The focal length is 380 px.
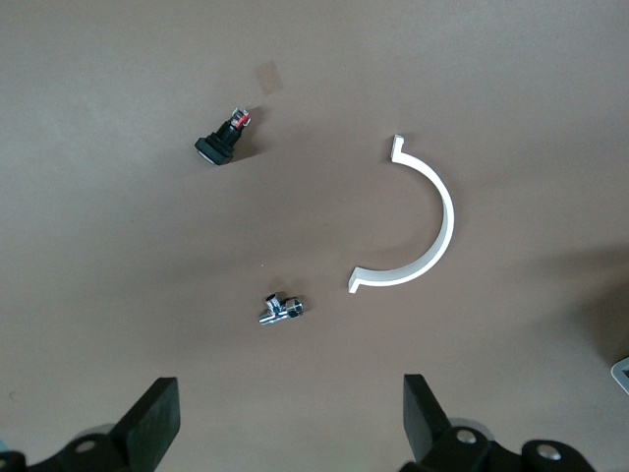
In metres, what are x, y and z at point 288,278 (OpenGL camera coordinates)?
(-0.038, -0.050, -0.494)

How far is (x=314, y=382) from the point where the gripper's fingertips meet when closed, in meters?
0.424

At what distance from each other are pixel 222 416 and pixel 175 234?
0.319 meters

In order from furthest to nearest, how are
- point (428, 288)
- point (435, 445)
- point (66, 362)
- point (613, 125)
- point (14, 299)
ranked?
point (66, 362), point (14, 299), point (428, 288), point (613, 125), point (435, 445)

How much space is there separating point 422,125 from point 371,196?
0.093m

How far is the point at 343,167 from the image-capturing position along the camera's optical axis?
1.406 ft

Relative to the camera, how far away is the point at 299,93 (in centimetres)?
40.2

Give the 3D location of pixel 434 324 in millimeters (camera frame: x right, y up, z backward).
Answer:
(155, -112, -501)

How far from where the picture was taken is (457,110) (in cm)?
39.2

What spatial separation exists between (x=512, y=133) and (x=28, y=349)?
745 millimetres

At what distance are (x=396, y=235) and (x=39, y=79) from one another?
442 millimetres

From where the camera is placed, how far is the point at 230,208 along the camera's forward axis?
463 mm

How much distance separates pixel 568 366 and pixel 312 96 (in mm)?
481

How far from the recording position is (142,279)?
20.40 inches

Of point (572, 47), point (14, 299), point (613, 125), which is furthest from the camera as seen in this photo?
point (14, 299)

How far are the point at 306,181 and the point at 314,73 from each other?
0.115m

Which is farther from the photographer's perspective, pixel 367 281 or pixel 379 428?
pixel 379 428

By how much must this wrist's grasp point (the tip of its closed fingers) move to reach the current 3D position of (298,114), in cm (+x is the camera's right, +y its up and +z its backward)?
(-1.0, 19.8, -24.6)

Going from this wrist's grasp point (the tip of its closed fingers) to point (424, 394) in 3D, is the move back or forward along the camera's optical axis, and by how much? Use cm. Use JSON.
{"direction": "back", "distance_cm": 3.4}

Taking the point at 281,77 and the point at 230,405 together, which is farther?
the point at 230,405

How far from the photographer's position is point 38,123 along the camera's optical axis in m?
0.443

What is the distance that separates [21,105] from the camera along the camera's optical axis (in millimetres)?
437

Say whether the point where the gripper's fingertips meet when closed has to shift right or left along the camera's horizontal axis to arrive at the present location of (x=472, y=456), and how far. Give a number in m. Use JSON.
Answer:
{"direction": "right", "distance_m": 0.050}

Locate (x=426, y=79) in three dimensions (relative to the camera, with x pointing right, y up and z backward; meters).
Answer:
(0.110, 0.163, -0.384)

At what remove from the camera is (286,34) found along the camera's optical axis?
0.380m

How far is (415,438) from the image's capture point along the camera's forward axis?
13.2 centimetres

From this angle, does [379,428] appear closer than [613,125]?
No
